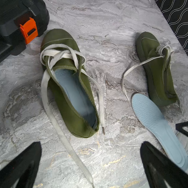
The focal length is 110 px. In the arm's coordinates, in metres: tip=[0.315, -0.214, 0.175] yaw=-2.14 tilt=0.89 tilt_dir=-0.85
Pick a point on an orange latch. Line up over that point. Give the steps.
Orange latch: pixel (29, 30)
Going straight down, the gripper lands at: (67, 139)
Gap right in the picture ≈ -0.108 m
Gap up in the picture ≈ 0.210 m
Picture right, in the arm's axes = (cos(yaw), sin(yaw)) = (cos(-2.14), sin(-2.14)) = (-0.539, -0.842)
Picture up, in the arm's axes = (-sin(yaw), cos(yaw)) = (0.842, -0.539)
Move = gap right · picture right + gap up · picture up = -0.108 · (-0.539, -0.842) + 0.210 · (0.842, -0.539) = (0.235, -0.022) m
New position = tip + move = (0.315, -0.214) + (0.235, -0.022) = (0.550, -0.236) m
Length of the move = √(0.235² + (-0.022)²) = 0.236 m
Lined up already (within 0.02 m)? 0.236 ≥ 0.02, so no
